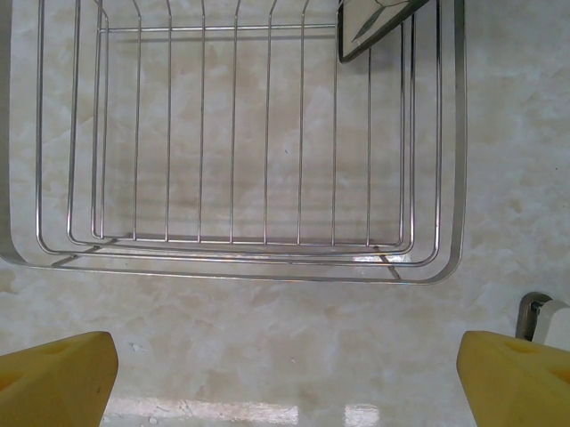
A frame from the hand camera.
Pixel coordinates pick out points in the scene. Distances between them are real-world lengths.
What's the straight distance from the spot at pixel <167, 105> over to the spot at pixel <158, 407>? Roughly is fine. 12 inches.
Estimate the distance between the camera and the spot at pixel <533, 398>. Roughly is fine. 3 inches.
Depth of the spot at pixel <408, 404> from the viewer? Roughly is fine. 13 inches.
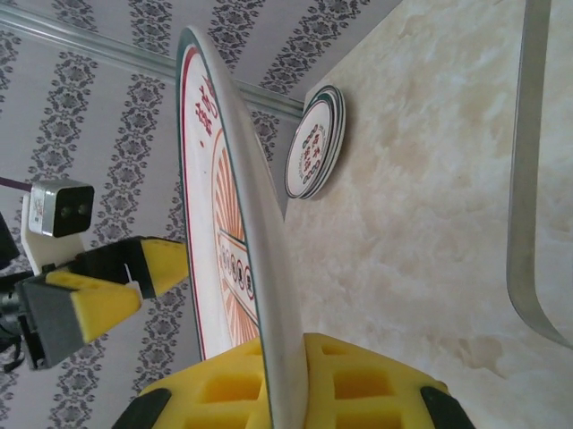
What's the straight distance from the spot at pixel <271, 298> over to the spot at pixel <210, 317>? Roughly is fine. 6 inches.
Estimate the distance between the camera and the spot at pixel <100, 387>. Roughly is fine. 27 inches.
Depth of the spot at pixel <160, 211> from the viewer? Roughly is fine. 29 inches.
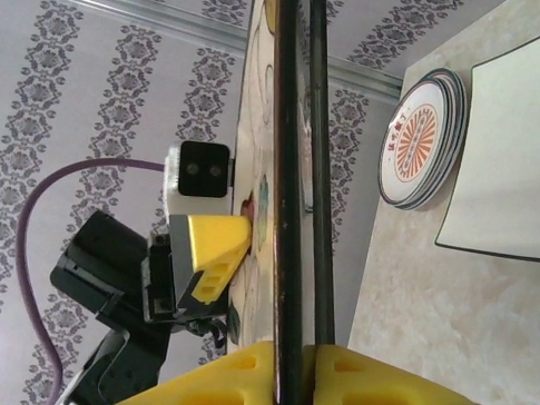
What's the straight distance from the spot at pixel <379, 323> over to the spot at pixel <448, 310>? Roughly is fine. 7 inches.
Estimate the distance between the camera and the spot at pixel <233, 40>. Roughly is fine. 31 inches.
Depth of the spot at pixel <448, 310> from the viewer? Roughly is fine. 19 inches.
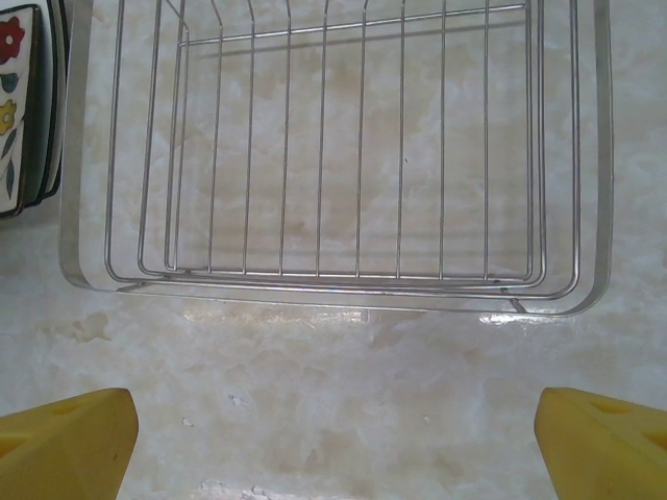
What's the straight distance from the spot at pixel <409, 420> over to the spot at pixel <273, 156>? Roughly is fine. 9 inches.
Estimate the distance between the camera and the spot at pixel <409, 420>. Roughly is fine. 12 inches.
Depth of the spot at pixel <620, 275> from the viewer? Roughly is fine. 11 inches.
